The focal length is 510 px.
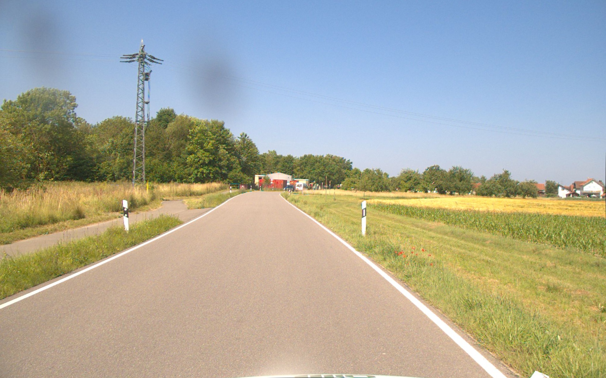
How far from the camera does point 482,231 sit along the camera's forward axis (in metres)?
26.4

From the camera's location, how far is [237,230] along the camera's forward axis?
1752 cm

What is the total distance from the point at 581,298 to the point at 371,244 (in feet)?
16.3

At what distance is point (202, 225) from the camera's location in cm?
1964

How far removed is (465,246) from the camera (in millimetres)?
20624

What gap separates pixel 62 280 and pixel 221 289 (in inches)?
107

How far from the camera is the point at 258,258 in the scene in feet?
36.1

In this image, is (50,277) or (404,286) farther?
(50,277)

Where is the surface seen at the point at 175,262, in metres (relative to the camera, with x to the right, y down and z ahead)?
(-2.67, 1.48, 10.29)

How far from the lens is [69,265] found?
943cm

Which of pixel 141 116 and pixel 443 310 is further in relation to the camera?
pixel 141 116

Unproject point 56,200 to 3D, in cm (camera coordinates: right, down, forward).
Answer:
(-1066, 57, 2160)

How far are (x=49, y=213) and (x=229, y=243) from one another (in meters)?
9.95

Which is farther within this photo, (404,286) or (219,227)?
(219,227)

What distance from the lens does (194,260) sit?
34.8ft

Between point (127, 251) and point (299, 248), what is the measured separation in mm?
4106

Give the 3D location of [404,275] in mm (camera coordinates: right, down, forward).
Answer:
(1626, 1438, 8550)

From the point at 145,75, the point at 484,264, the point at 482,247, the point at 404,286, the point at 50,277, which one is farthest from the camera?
the point at 145,75

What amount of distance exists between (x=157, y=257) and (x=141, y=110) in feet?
131

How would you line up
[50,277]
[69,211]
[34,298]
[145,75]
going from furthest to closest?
[145,75], [69,211], [50,277], [34,298]

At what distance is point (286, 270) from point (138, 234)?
20.6 ft

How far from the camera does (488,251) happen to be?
18648 mm

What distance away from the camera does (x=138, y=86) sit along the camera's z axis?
47.7 m
